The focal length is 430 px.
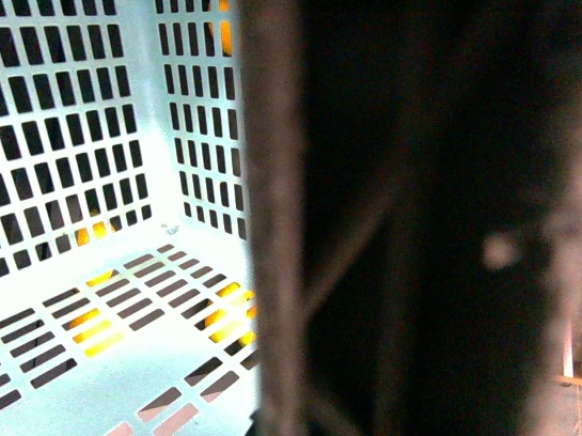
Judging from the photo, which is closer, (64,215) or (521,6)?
(521,6)

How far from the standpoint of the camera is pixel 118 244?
331 mm

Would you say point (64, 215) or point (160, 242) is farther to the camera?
point (160, 242)

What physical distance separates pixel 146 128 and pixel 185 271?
0.110 metres

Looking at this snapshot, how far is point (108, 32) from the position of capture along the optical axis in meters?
0.282

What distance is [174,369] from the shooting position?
245mm

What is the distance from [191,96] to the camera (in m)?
0.286

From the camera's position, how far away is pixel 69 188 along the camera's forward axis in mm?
292

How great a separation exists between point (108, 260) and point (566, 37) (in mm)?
321

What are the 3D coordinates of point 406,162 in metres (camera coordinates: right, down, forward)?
(0.026, -0.012, 0.094)

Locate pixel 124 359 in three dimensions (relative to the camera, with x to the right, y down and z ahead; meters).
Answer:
(-0.099, 0.084, 0.254)

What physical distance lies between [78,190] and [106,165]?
2.6 cm

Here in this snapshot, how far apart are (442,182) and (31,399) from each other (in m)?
0.253

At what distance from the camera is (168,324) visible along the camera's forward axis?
0.894 ft

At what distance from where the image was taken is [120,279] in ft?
1.026

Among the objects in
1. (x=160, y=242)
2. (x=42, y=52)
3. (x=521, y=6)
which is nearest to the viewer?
(x=521, y=6)

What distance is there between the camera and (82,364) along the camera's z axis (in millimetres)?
252

